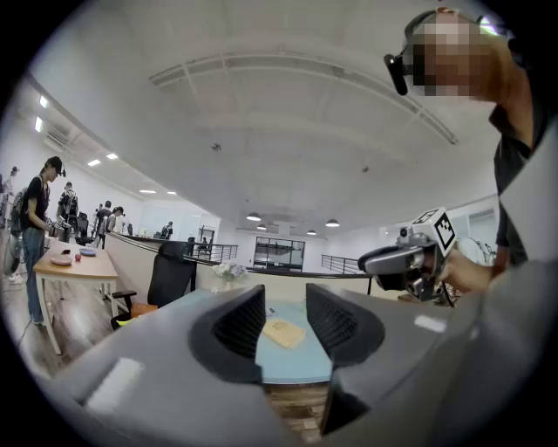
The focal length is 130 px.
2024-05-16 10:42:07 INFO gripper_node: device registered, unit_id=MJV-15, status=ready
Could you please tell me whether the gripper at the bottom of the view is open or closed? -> It is open.
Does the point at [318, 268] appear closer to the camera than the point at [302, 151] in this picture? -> no
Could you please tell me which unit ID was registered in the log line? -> The registered unit ID is MJV-15.
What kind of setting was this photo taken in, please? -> A large indoor workspace.
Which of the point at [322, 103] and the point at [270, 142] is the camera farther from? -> the point at [270, 142]
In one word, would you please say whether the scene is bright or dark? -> Bright
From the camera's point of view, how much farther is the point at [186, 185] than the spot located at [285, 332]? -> 7.0 ft
